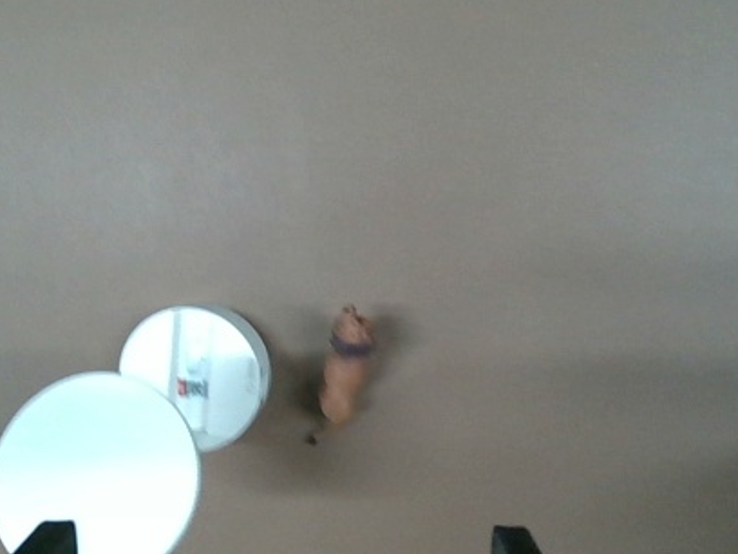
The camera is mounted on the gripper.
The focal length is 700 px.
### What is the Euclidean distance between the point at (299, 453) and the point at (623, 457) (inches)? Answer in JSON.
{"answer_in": 10.4}

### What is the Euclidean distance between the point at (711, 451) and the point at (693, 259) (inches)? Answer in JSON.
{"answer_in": 6.1}

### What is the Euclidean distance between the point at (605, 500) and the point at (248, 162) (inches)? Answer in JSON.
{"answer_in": 15.8}

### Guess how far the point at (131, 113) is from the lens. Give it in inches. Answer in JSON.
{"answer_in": 22.6}

